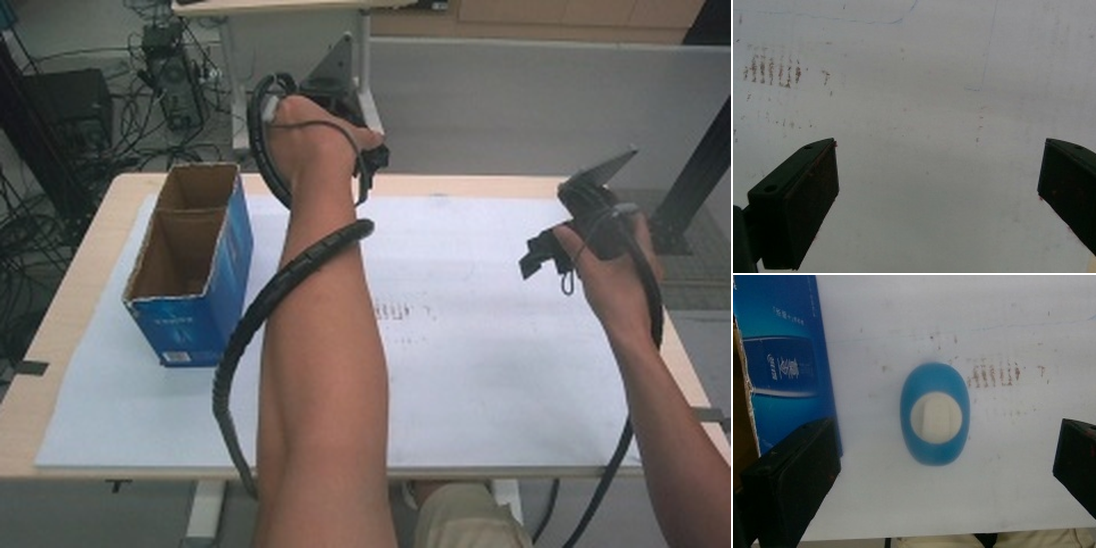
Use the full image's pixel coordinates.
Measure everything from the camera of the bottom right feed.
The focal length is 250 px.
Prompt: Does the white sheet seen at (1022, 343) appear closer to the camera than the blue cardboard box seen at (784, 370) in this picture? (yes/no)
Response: No

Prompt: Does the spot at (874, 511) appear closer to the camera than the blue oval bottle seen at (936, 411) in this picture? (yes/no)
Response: No

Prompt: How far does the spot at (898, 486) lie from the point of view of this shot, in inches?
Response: 14.6 in

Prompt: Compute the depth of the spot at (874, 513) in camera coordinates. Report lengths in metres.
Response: 0.380 m

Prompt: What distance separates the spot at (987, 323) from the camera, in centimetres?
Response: 32.5 cm

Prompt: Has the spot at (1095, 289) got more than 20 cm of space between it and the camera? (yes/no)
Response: Yes

